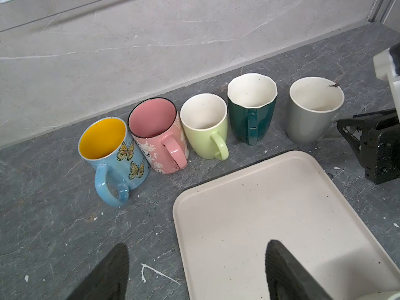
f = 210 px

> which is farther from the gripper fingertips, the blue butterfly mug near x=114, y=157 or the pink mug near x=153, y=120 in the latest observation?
The pink mug
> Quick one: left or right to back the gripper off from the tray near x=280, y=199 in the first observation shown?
Left
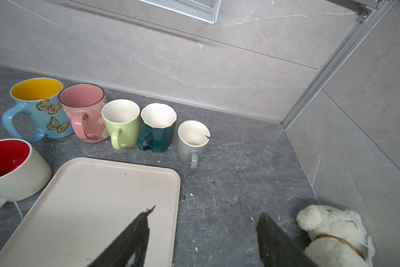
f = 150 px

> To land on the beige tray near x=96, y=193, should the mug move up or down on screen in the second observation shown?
Down
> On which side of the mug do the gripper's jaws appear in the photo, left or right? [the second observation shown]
Right
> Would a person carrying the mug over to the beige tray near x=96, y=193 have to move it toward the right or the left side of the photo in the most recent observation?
Left
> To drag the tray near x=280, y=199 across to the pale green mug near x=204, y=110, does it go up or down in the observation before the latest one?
Up
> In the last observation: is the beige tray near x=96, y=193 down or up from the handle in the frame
Down
